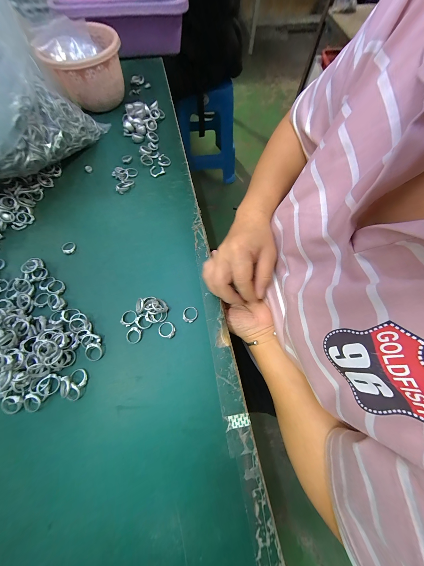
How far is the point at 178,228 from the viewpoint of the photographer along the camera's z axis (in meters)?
0.306

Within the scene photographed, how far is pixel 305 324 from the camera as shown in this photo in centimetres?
17.3

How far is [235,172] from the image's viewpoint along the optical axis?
120.1 centimetres

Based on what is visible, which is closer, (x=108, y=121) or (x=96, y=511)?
(x=96, y=511)

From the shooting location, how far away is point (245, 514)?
7.30 inches

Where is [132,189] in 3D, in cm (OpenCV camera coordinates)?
(-14.4, -16.9, 33.4)

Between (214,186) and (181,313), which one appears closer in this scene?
(181,313)

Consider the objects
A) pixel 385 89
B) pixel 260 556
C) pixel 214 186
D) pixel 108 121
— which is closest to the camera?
pixel 385 89

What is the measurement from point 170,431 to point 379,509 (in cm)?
18.4

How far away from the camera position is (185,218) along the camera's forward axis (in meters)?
0.313

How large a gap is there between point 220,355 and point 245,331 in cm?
4.9

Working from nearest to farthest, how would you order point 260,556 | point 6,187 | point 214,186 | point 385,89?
point 385,89
point 260,556
point 6,187
point 214,186

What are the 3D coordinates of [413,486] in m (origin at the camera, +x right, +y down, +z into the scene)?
(0.108, 0.109, 0.098)

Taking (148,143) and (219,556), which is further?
(148,143)

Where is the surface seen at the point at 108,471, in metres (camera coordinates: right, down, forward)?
(-0.113, 0.207, 0.202)

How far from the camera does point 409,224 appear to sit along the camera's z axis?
107 mm

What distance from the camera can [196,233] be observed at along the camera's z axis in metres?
0.301

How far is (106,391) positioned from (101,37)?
0.647 meters

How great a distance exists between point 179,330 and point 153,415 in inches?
3.96

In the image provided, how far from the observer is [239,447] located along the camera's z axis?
0.668 ft

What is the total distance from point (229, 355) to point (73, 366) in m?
0.197

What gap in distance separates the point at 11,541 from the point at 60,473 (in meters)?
0.056

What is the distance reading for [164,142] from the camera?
0.374 metres
